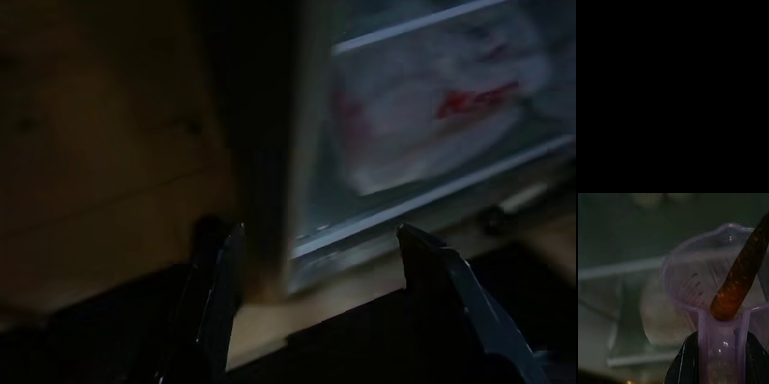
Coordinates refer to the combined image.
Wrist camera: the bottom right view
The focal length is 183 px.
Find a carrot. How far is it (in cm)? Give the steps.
Pixel: (742, 274)
Edge pixels: (736, 260), (756, 271)
Span in the image = sqrt((756 - 736)**2 + (271 - 260)**2) = 23 px
Actual span ~ 1.2 cm
Depth = focal length * actual span / span in the image = 183 * 1.2 / 23 = 9.5 cm
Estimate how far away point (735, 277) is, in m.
0.09
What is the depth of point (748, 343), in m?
0.08
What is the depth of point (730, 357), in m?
0.09
